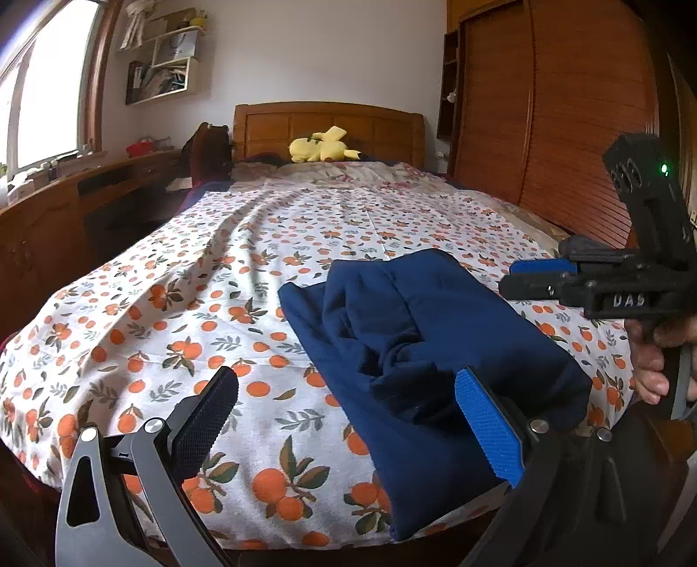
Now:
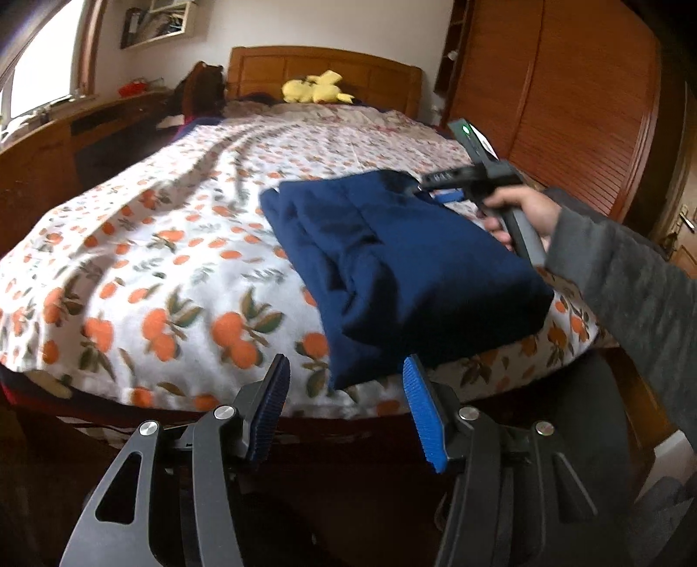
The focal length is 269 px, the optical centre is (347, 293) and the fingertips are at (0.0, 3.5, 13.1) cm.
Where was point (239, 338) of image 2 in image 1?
[283, 495]
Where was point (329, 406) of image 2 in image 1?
[379, 538]
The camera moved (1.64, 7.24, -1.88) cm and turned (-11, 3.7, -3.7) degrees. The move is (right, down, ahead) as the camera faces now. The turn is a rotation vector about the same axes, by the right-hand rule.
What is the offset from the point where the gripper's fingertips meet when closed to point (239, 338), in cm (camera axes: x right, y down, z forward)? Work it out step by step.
Match in image 1: (283, 495)
Lens distortion: too large to triangulate
Estimated depth ≈ 18.0 cm
Right of the camera ≈ -7.7 cm
Down from the camera ≈ 3.2 cm
Offset = (right, down, depth) - fingertips = (-7.7, 3.2, 18.0) - (0.0, 3.5, 13.1) = (-7.7, -0.3, 4.9) cm
Between the fingers? no
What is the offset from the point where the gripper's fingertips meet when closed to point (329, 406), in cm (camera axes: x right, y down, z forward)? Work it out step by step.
Match in image 1: (379, 538)
Lens distortion: too large to triangulate
Estimated depth ≈ 19.5 cm
Right of the camera ≈ -1.3 cm
Down from the camera ≈ 8.8 cm
Offset = (right, down, depth) - fingertips = (-1.3, 8.8, 19.5) - (0.0, 3.5, 13.1) = (-1.3, 5.3, 6.4) cm
Between the fingers? no
